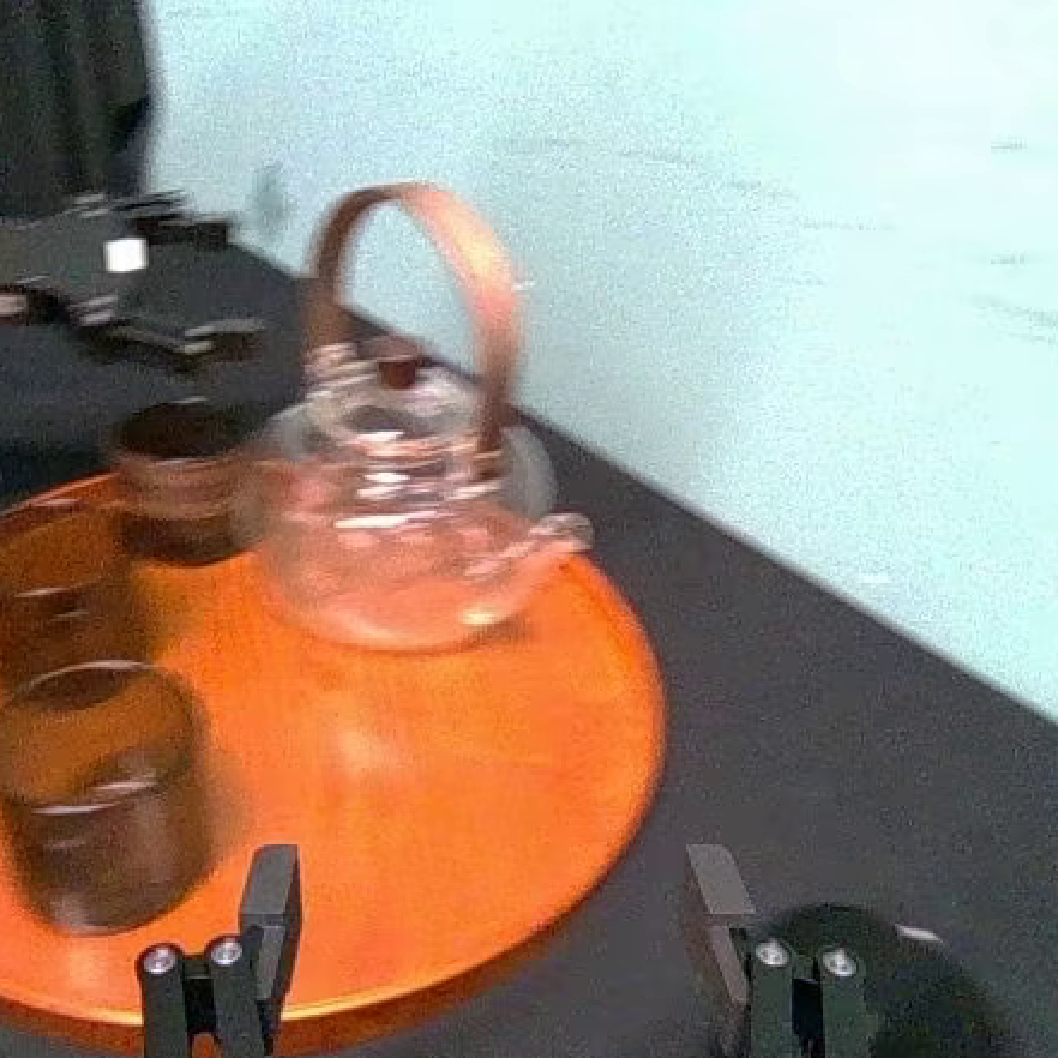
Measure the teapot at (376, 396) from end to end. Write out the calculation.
Physical span ≈ 18.8 cm
Endpoints: (325, 226), (451, 646)
Span in the image = √((451 - 325)² + (646 - 226)²) = 438 px
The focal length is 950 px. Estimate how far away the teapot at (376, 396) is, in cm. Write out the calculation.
Depth = focal length · physical span / span in the image = 950 · 18.8 / 438 = 40.8 cm
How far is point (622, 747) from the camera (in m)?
0.382
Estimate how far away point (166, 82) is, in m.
0.951
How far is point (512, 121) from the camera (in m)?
0.587
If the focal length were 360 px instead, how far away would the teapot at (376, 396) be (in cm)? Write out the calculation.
Depth = focal length · physical span / span in the image = 360 · 18.8 / 438 = 15.5 cm
